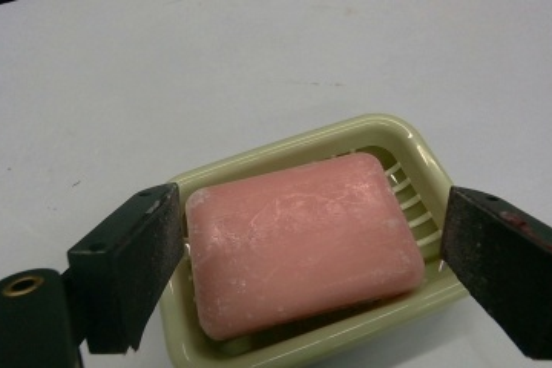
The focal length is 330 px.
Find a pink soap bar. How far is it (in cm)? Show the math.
Position in the image: (304, 250)
Opposite edges: (193, 269), (404, 216)
Apparent size = sqrt((404 - 193)^2 + (269 - 216)^2) = 218 px
Actual size ≈ 7.4 cm
Distance from the camera = focal length * actual size / apparent size = 330 * 7.4 / 218 = 11.2 cm
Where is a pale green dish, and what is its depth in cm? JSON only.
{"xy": [293, 344], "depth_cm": 11.0}
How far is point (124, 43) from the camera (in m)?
0.23
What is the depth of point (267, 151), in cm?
14.5
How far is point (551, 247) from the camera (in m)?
0.06
